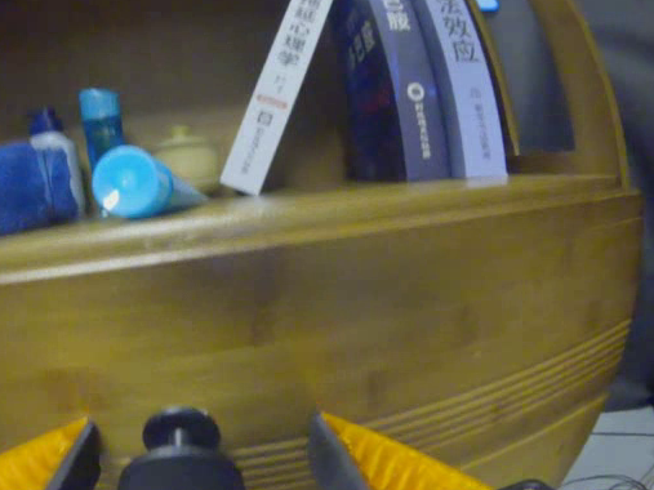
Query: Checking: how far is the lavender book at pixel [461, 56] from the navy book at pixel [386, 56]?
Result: About 5.6 cm, straight-line.
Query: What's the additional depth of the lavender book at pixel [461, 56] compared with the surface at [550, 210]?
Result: The lavender book at pixel [461, 56] is 9.3 cm farther back.
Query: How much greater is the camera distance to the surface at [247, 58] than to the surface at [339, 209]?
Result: Roughly 33.9 cm.
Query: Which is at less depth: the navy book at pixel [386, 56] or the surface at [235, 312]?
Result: Should be the surface at [235, 312].
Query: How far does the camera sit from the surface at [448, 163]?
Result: That's 29.7 cm.
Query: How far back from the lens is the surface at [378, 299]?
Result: The surface at [378, 299] sits about 14.3 cm away.
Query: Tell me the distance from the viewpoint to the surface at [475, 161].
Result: 27.8 cm.
